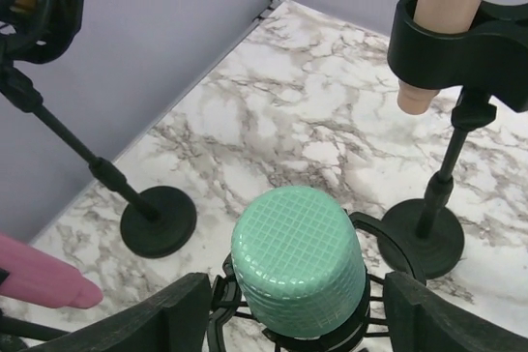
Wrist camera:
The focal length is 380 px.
If the gripper closed right now aiming at the black disc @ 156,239, on which side of the black disc, from the camera's view, would the gripper close, right or left? right
If you stood behind the lens, would the green microphone @ 297,258 be on your right compared to the black disc? yes
A cursor meant for the pink microphone @ 35,278 was placed on the green microphone @ 297,258 by mistake. Which direction, as seen in this photo, corrects it: left or right? left
Would the centre of the photo get closer to the pink microphone @ 35,278 if the pink microphone @ 35,278 were nudged slightly rightward? yes
Sorting objects by depth in ascending order, with depth measured from the camera, which comes last, the black disc or the pink microphone @ 35,278? the black disc
If the pink microphone @ 35,278 and the black disc swapped places, would the pink microphone @ 35,278 look bigger to the camera afterward? no
